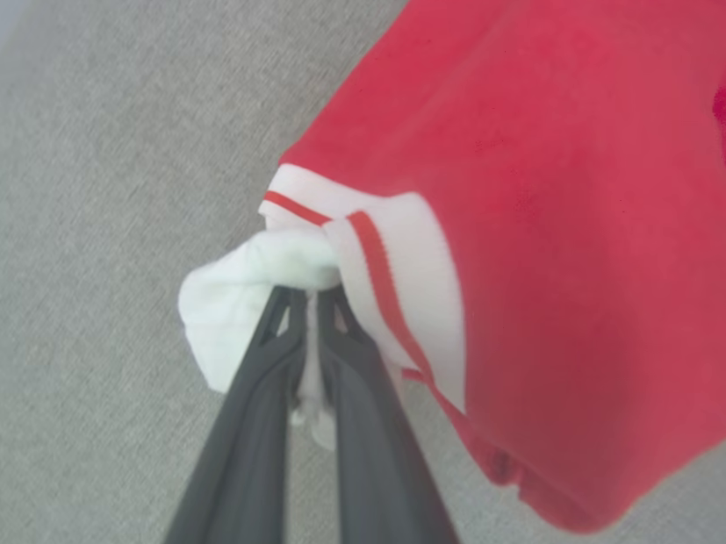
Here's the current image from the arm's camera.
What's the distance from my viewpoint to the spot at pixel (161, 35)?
I'd say 8.3 in.
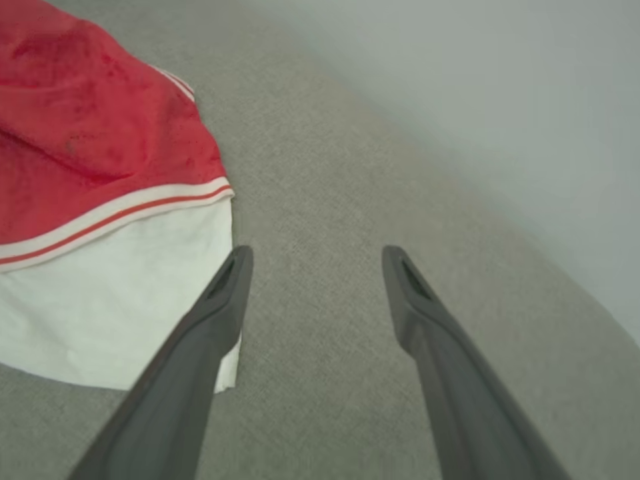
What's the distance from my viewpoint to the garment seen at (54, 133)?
I'd say 7.5 in.
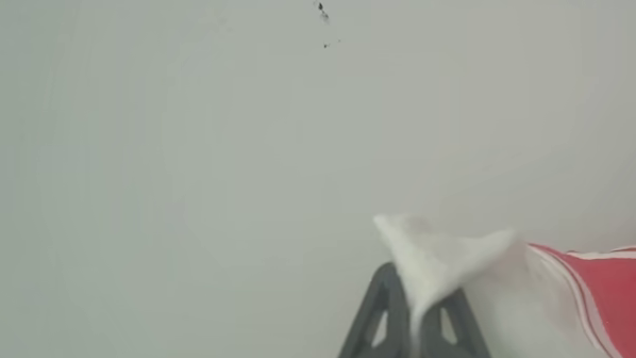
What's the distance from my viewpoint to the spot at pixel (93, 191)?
I'd say 14.0 in.
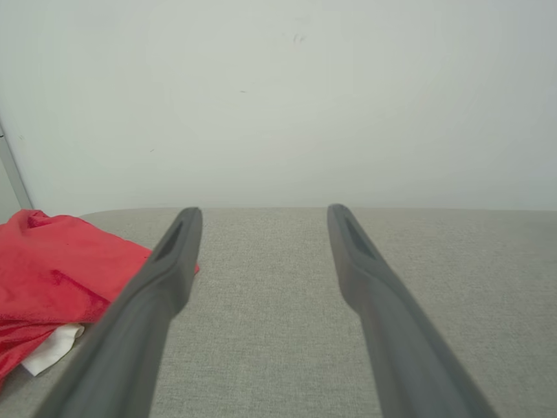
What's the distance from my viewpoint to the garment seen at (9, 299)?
I'd say 10.1 in.
